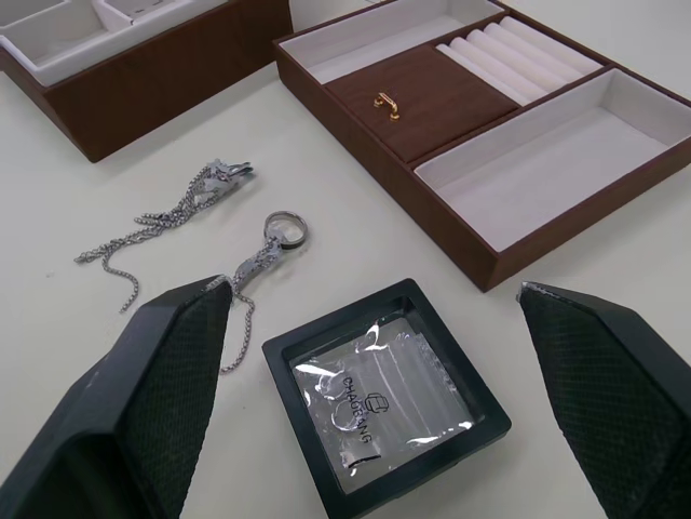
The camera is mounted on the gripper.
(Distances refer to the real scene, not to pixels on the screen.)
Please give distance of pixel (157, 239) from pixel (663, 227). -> 25.9 cm
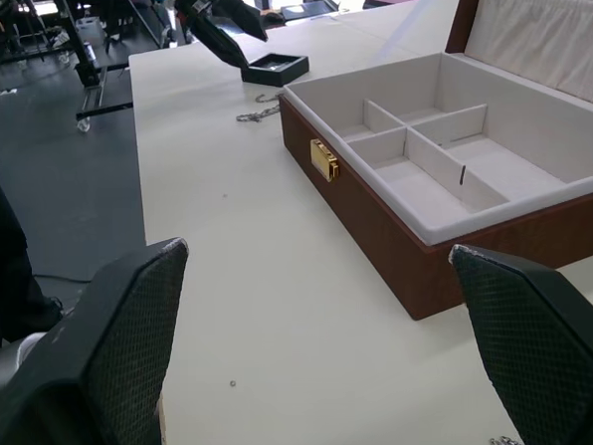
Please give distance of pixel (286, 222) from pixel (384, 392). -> 13.9 cm
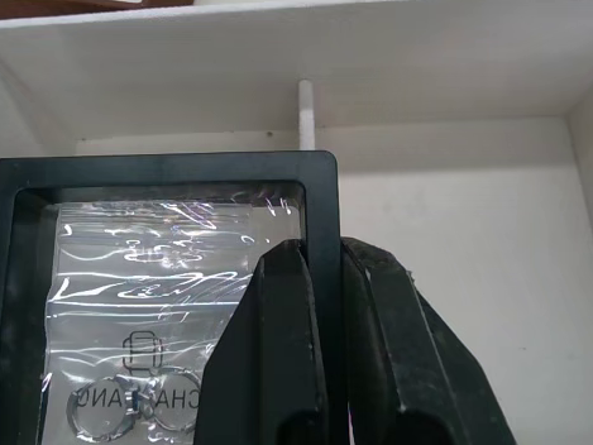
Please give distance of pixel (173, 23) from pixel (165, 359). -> 7.3 cm
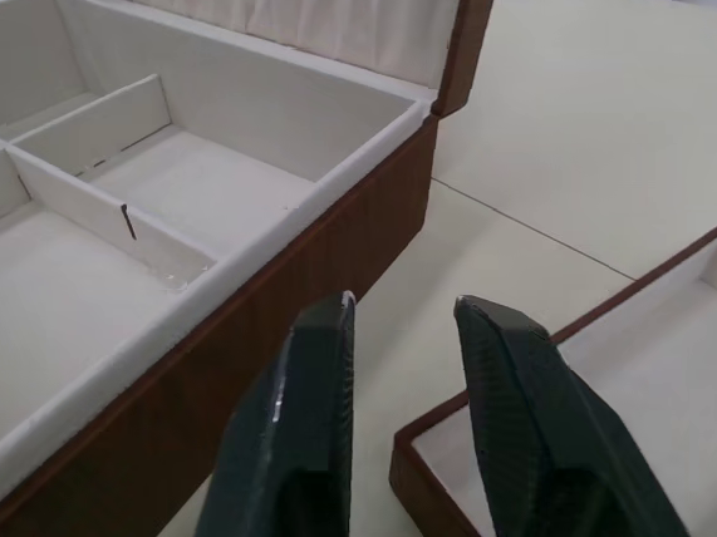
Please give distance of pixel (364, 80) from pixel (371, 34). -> 1.8 cm
